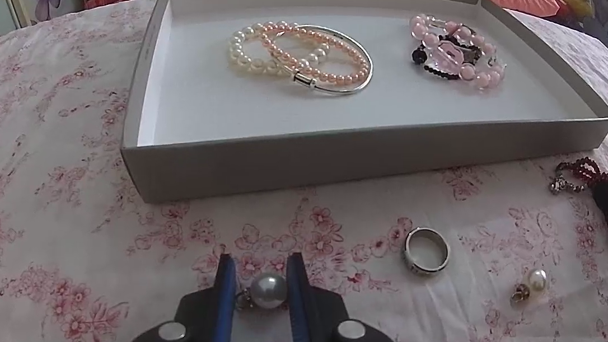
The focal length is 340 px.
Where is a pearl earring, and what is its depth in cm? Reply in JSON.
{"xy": [267, 291], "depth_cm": 11.5}
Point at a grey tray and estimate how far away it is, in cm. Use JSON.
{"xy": [375, 165], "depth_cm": 14.7}
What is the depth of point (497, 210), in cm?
14.4
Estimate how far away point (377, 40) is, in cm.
24.1
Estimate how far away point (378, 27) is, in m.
0.255
